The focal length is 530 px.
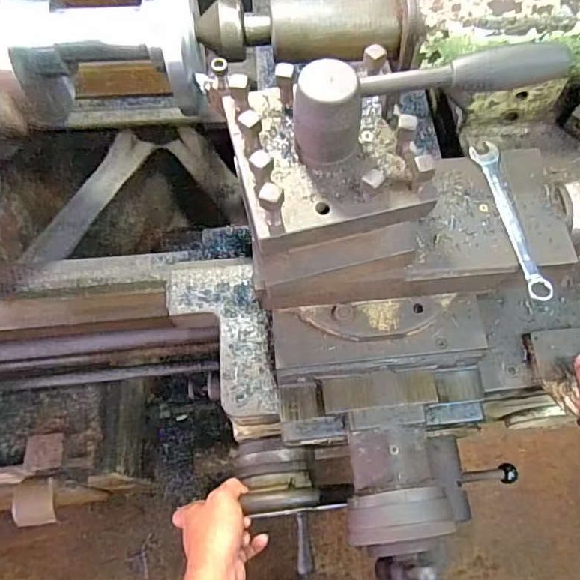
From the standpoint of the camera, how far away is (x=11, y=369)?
851mm

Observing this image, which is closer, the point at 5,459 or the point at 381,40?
the point at 381,40

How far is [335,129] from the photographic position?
36.3 cm

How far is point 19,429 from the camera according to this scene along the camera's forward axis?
40.57 inches

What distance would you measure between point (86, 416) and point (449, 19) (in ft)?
2.960

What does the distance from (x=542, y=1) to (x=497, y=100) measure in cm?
13.2

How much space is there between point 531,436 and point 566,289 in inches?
37.57

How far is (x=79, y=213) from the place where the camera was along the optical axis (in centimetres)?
83.4

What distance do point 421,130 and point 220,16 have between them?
280mm

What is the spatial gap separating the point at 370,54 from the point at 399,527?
41.8 cm

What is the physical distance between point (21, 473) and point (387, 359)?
765 mm

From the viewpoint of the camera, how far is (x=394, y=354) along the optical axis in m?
0.536

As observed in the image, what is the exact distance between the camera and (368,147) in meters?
0.411

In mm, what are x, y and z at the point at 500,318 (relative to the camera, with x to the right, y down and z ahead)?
(247, 33, 597)

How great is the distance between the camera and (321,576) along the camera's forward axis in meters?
1.305

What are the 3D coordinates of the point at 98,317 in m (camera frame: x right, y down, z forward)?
(-0.232, 0.032, 0.675)

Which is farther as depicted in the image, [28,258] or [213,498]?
[28,258]

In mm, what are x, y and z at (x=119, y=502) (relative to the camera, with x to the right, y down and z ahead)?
(-414, 521, 1371)

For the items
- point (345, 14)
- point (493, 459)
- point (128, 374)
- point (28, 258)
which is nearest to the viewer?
point (345, 14)

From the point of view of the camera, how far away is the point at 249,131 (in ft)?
1.308

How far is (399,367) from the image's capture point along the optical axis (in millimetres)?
547

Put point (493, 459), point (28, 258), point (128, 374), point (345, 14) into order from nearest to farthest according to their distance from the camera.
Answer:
point (345, 14) → point (28, 258) → point (128, 374) → point (493, 459)

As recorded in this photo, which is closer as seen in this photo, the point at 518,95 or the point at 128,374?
the point at 518,95
